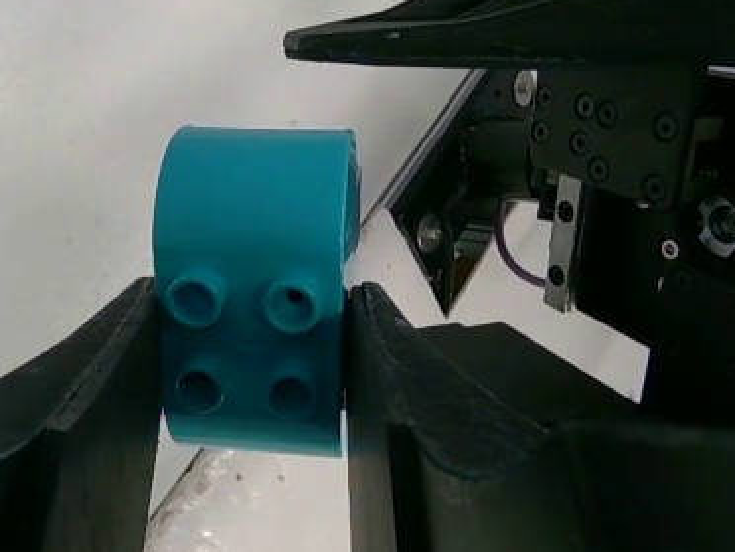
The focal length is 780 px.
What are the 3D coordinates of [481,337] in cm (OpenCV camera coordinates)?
(3.1, 1.7, 22.3)

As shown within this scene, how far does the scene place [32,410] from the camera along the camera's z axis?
82 mm

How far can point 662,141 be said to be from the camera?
18.5 centimetres

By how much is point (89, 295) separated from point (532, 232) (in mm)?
439

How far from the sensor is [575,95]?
20.5 centimetres

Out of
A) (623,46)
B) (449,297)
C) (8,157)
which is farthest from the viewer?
(449,297)

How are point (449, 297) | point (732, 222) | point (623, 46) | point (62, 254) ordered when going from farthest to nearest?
point (449, 297) → point (62, 254) → point (732, 222) → point (623, 46)

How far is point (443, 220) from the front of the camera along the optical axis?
574mm

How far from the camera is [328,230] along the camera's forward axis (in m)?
0.123

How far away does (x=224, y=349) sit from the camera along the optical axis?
12.9 centimetres

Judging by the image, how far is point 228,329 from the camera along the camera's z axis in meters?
0.127

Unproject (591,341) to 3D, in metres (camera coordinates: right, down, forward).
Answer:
(0.225, 0.064, 0.824)

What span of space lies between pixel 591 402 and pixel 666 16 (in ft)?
0.294

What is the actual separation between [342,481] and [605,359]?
415mm

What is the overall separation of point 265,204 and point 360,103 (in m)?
0.385

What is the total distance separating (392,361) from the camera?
10.4cm

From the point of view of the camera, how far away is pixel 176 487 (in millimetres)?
427

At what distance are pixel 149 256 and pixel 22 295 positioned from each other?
0.070 metres

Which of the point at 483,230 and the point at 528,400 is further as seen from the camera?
the point at 483,230

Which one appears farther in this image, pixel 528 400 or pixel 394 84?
pixel 394 84

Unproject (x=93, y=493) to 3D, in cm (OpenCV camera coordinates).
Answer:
(-3.2, 2.5, 8.8)

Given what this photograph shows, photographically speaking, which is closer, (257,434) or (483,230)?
(257,434)

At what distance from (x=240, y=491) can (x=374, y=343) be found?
382mm
